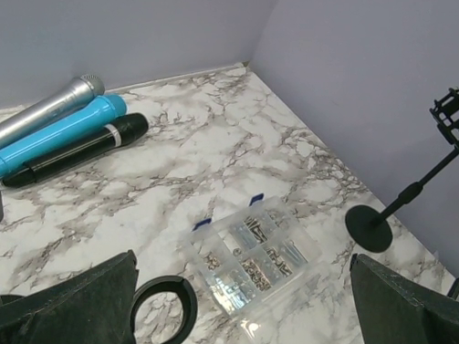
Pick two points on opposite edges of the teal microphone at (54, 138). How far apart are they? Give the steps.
Physical size ≈ 3.3 cm
Endpoints: (48, 126), (59, 146)
Apparent size = √((59 − 48)² + (146 − 126)²) = 23 px
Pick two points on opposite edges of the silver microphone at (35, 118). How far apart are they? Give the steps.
Physical size ≈ 3.1 cm
Endpoints: (28, 107), (40, 126)
Apparent size = √((40 − 28)² + (126 − 107)²) = 22 px
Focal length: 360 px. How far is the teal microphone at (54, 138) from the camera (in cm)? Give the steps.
Depth = focal length × physical size / apparent size = 360 × 3.3 / 23 = 51.7 cm
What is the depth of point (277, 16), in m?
0.840
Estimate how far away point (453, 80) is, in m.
0.667
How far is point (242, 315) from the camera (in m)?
0.516
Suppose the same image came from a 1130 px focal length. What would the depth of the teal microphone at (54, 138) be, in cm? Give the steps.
Depth = focal length × physical size / apparent size = 1130 × 3.3 / 23 = 162.1 cm
